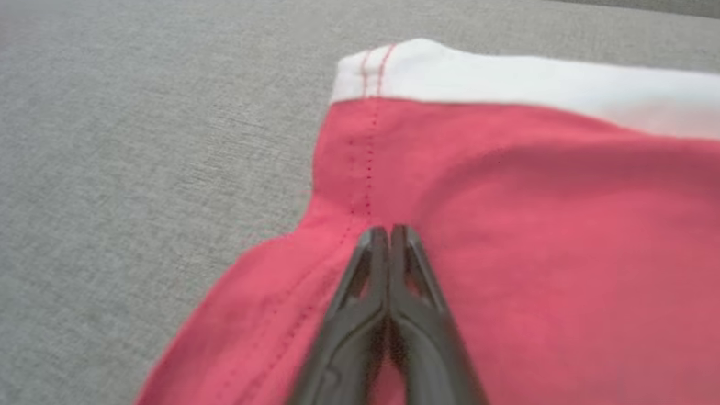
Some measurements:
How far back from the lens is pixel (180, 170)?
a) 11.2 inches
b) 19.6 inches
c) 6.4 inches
c
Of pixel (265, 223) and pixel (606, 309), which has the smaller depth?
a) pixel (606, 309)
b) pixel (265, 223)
a
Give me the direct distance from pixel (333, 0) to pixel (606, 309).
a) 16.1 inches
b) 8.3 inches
b
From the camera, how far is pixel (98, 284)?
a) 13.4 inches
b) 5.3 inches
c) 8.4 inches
b
